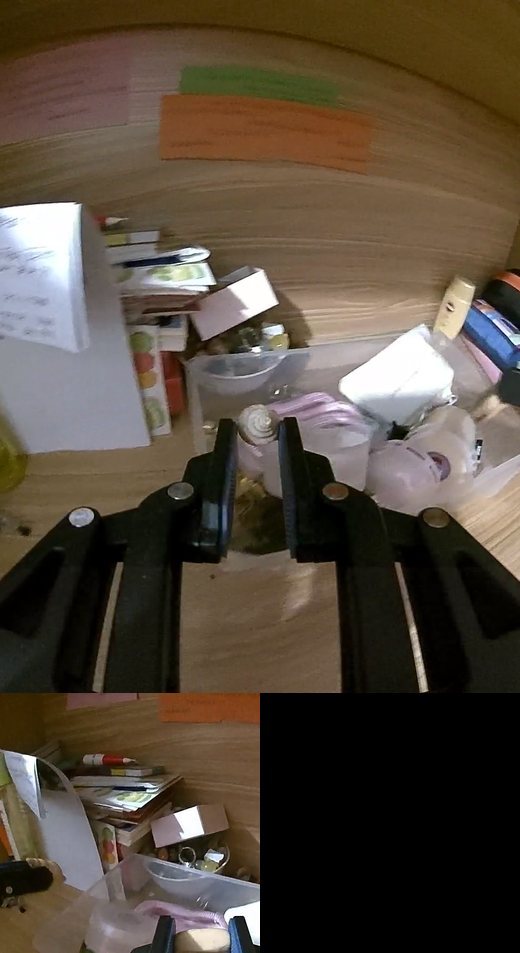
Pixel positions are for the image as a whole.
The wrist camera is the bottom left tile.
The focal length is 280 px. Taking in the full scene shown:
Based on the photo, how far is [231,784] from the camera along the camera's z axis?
331mm

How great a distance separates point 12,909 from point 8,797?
0.545 feet

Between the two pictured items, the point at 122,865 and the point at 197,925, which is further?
the point at 122,865

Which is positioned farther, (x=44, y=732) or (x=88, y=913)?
(x=44, y=732)

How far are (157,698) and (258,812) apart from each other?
0.658ft

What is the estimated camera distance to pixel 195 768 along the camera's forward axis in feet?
1.163

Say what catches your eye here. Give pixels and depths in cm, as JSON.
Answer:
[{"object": "small beige tube", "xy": [204, 952], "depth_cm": 10.3}, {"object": "pink box", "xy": [190, 823], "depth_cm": 30.7}]

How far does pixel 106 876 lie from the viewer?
300 mm

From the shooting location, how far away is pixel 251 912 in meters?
0.228

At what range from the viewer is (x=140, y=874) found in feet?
1.118

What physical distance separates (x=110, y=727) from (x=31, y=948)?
0.328m

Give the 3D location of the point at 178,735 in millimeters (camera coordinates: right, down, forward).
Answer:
(59, -116, 350)

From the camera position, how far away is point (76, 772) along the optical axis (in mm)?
422

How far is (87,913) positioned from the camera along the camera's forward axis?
0.917 feet

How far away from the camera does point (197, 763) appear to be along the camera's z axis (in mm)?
350

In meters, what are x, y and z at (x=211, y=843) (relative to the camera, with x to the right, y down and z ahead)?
(0.102, 0.025, 0.339)

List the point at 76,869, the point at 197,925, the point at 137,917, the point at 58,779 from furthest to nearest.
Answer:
1. the point at 76,869
2. the point at 58,779
3. the point at 197,925
4. the point at 137,917

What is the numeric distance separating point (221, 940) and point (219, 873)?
216 mm
